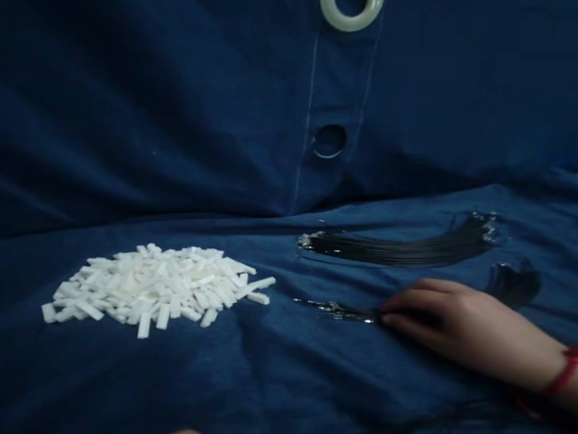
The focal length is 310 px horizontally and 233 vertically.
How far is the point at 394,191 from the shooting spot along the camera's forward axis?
1.803 ft

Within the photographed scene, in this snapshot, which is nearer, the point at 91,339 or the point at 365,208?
the point at 91,339

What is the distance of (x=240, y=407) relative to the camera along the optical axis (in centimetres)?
19.4

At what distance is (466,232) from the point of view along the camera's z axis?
1.564ft

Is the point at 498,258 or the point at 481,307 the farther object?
the point at 498,258

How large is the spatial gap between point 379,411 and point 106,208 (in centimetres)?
40.3

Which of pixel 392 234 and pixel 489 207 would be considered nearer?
pixel 392 234

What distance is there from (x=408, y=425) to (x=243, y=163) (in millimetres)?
367

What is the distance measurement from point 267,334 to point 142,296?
13.2 centimetres

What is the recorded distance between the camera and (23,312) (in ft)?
0.887

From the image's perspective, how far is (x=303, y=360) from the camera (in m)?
0.236

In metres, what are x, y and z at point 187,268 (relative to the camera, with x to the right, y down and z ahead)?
(-0.110, 0.074, 0.319)

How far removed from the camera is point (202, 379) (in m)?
0.213

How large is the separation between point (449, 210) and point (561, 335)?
0.295 meters

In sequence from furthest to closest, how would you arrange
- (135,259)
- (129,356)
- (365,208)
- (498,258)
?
(365,208)
(498,258)
(135,259)
(129,356)

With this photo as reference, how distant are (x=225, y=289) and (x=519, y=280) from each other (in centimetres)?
32.6

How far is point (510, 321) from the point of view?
0.751 ft

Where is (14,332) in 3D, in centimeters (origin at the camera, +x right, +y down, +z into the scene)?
(-25.4, 14.0, 24.3)

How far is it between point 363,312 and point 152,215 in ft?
1.020

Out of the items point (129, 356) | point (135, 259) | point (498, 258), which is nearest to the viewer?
point (129, 356)

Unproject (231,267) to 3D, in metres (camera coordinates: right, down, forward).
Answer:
(-0.067, 0.077, 0.345)

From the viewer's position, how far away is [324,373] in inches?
8.90

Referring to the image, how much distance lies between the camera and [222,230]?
432 mm
